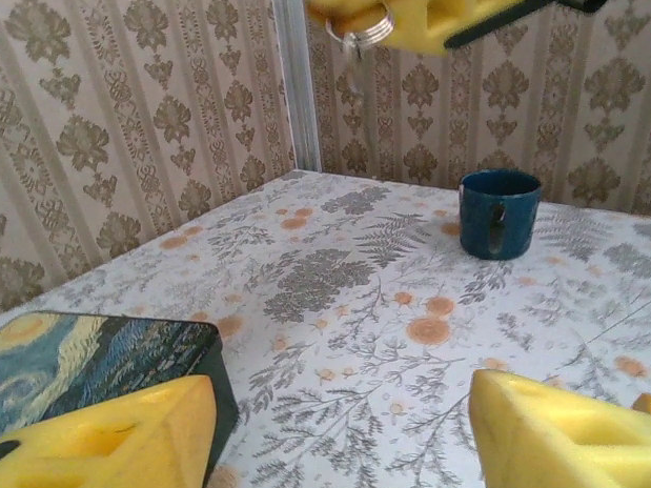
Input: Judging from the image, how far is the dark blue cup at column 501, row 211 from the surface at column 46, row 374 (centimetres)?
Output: 42.0 cm
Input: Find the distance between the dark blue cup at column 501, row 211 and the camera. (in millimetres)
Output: 433 mm
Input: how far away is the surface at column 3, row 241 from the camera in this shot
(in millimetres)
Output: 493 mm
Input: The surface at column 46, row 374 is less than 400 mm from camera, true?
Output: yep
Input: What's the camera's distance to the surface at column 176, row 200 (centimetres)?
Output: 67.5 cm
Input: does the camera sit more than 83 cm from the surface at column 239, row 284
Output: nope
